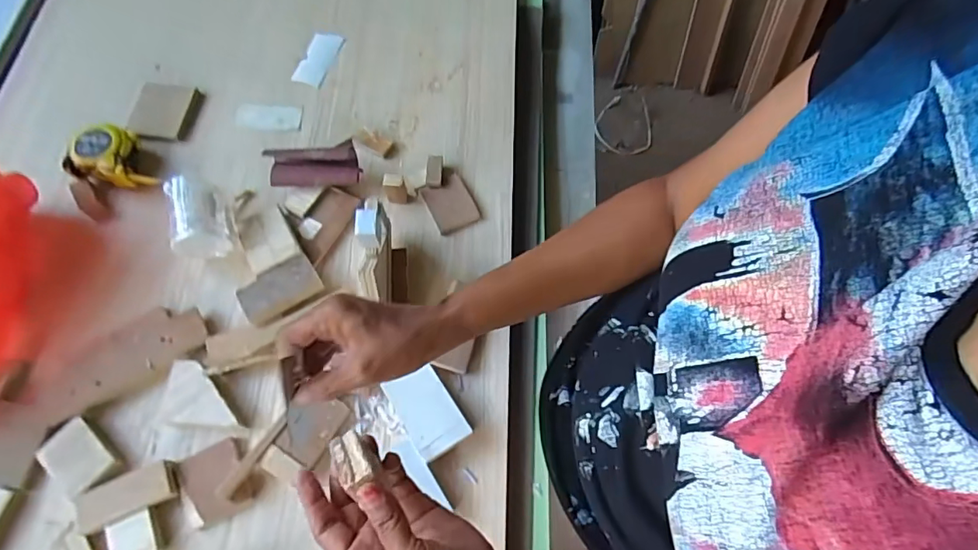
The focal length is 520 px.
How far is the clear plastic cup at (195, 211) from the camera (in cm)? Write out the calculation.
Edge pixels: (196, 176), (196, 258)
True size ≈ 9.0 cm
Size in the image = 258 - 176 = 82 px
Distance from the camera = focal length · true size / size in the image = 520 · 9.0 / 82 = 57.1 cm
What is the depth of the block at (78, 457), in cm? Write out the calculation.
Edge pixels: (54, 433), (98, 482)
True size ≈ 6.2 cm
Size in the image = √((98 - 54)² + (482 - 433)²) = 66 px
Distance from the camera = focal length · true size / size in the image = 520 · 6.2 / 66 = 48.8 cm
